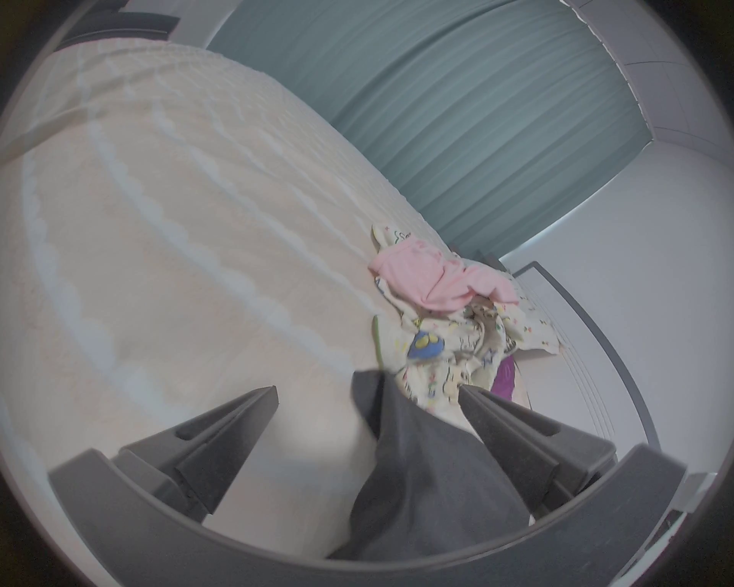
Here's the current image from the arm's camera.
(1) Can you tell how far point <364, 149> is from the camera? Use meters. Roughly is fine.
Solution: 1.20
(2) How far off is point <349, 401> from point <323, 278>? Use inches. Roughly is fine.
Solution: 4
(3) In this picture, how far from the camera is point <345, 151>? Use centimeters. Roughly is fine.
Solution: 62
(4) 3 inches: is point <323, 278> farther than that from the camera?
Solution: Yes
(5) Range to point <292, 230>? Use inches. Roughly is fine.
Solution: 7
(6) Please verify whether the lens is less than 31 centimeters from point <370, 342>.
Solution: Yes
